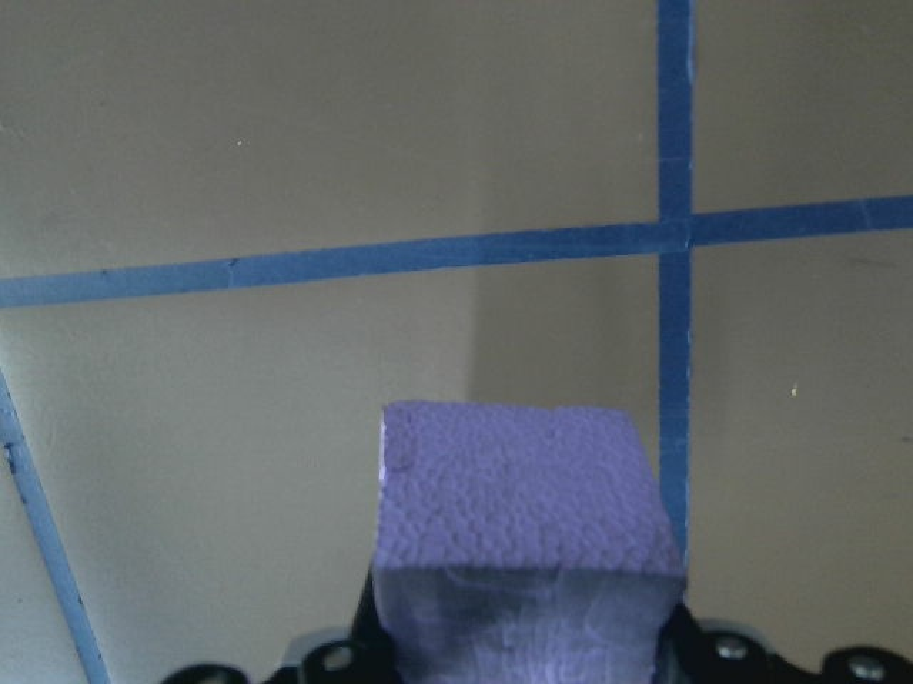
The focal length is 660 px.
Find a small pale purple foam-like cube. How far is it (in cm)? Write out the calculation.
Pixel: (528, 562)
Edge pixels: (377, 542), (674, 542)
Apparent size = 674 - 377 = 297 px
True size ~ 5.6 cm
Distance from the camera = focal length * true size / apparent size = 660 * 5.6 / 297 = 12.4 cm
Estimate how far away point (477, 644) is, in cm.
12.1
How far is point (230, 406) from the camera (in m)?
0.23
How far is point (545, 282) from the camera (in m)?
0.21
